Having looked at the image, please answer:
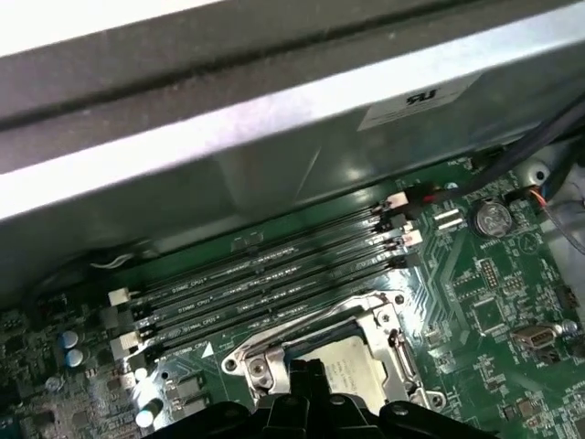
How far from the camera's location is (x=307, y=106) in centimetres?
4.7

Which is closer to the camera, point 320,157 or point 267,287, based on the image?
point 320,157

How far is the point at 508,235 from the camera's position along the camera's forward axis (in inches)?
8.10

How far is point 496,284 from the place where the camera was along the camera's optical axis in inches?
7.91

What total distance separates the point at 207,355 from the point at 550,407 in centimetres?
18.6

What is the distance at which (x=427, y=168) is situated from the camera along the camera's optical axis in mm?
206

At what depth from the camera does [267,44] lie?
0.150 ft

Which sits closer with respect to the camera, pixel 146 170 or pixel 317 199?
pixel 146 170

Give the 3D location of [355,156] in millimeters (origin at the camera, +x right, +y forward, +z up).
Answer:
(23, 132, 24)

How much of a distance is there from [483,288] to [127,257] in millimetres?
187

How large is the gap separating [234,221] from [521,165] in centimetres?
18.1

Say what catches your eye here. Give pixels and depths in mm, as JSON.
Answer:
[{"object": "cover", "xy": [387, 320], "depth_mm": 187}]

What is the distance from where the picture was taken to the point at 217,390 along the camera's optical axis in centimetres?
18.0

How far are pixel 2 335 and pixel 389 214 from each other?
0.661ft

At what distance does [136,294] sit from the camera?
0.178m

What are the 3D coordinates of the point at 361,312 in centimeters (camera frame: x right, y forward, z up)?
(3.6, 18.8, -4.6)

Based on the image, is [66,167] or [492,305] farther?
[492,305]

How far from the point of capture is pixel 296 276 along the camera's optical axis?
0.190 metres
